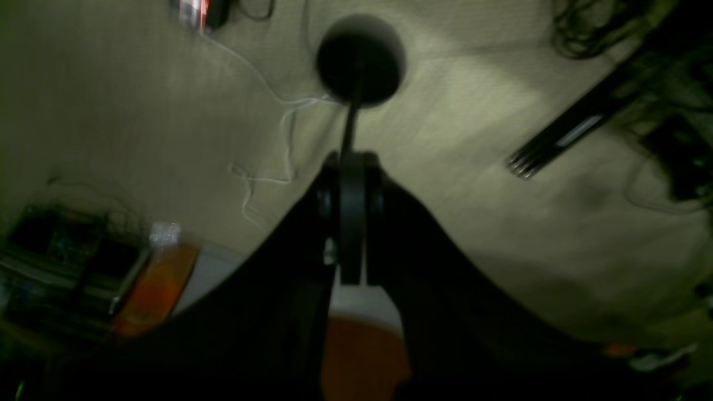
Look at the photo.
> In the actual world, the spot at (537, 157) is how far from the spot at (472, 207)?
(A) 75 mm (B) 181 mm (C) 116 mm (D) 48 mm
(A)
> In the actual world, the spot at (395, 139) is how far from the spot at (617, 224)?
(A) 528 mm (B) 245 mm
(B)
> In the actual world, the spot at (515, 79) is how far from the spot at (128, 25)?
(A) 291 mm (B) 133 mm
(A)
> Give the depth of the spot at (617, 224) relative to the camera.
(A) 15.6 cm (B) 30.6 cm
(B)
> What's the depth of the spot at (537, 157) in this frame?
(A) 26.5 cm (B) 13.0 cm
(A)
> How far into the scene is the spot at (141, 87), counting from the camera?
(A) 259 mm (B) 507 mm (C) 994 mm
(A)
